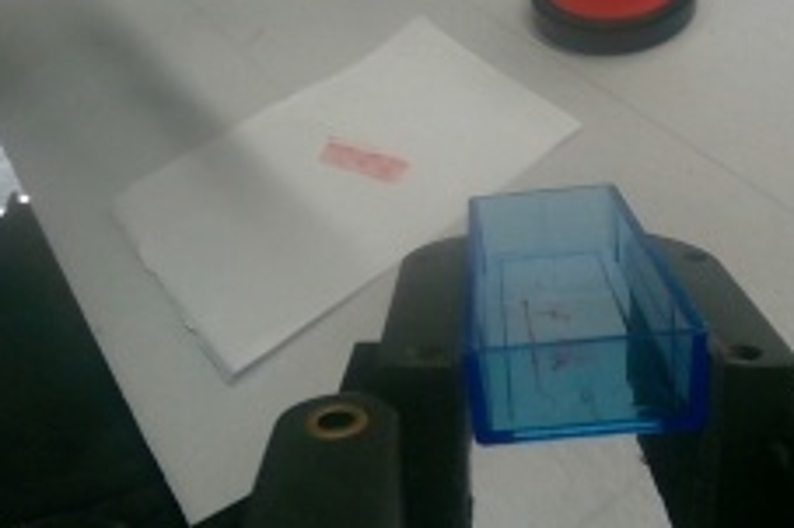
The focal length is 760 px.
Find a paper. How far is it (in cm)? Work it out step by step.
Pixel: (281, 215)
Endpoints: (168, 291), (490, 67)
Size in pixels = √((490 - 168)² + (291 - 67)²) = 392 px
Physical size ≈ 14.9 cm
Distance = focal length × physical size / size in pixels = 760 × 14.9 / 392 = 28.9 cm
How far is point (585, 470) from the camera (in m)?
0.202
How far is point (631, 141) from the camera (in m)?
0.272
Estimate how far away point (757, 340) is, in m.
0.077
